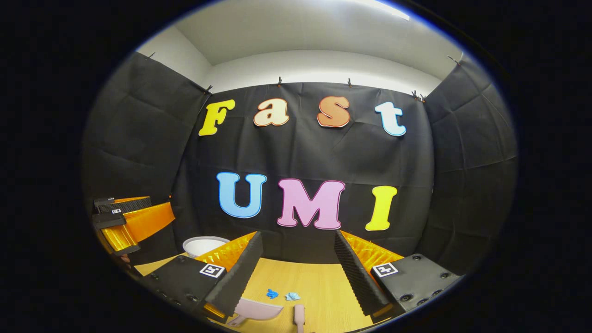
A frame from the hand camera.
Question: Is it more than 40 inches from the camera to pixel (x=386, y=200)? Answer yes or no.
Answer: No

